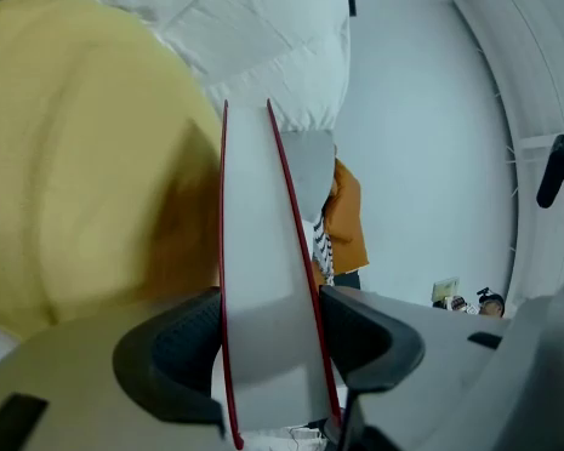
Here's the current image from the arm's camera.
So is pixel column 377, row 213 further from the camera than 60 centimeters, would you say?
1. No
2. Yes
2

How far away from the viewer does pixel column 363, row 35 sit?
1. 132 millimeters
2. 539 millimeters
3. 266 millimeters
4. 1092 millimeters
4

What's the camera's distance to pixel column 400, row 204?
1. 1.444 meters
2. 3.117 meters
1

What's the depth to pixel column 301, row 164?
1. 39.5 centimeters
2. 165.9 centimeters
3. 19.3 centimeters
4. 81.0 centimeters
1

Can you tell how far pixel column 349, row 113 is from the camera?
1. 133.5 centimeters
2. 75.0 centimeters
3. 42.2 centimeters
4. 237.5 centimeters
1

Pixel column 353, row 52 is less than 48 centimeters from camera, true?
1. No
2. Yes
1

